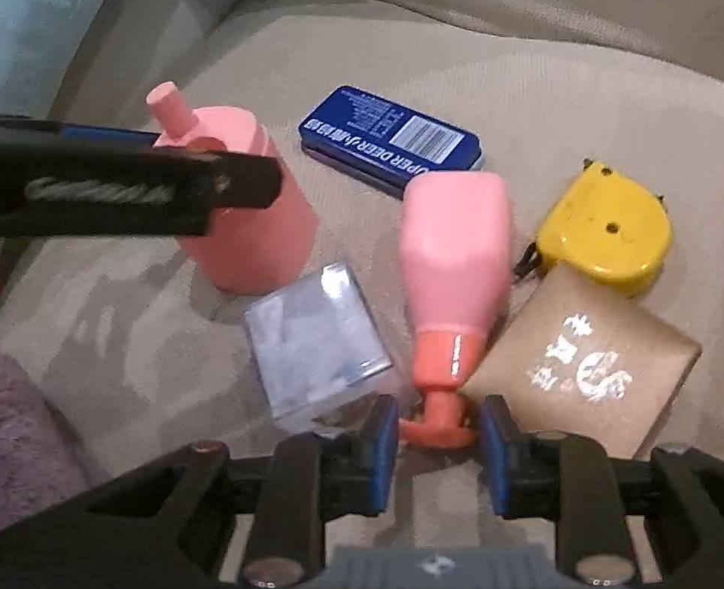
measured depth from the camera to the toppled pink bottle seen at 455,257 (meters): 0.191
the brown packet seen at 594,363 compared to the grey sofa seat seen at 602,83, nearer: brown packet
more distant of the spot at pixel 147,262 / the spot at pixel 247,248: spot at pixel 147,262
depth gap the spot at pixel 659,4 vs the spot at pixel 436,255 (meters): 0.072
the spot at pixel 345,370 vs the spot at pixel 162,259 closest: spot at pixel 345,370
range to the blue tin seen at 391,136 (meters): 0.259
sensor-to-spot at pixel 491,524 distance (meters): 0.180
